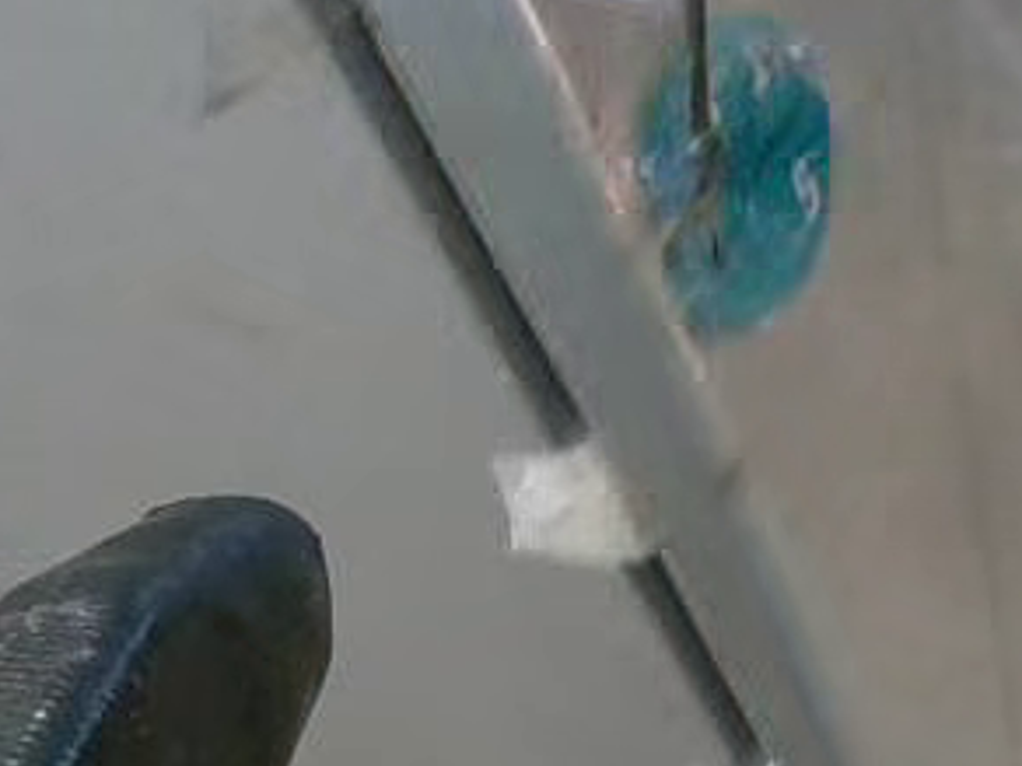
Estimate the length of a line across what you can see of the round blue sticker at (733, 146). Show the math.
Real size ≈ 7.3 cm
Edge pixels: (733, 15), (733, 334)
Size in the image = 334 - 15 = 319 px
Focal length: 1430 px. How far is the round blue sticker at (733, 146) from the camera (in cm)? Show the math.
Depth = focal length × real size / size in the image = 1430 × 7.3 / 319 = 32.7 cm
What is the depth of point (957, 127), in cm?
42.1
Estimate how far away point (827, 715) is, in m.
0.386
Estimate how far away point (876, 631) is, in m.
0.399
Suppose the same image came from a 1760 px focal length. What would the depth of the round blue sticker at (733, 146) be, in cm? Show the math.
Depth = focal length × real size / size in the image = 1760 × 7.3 / 319 = 40.3 cm
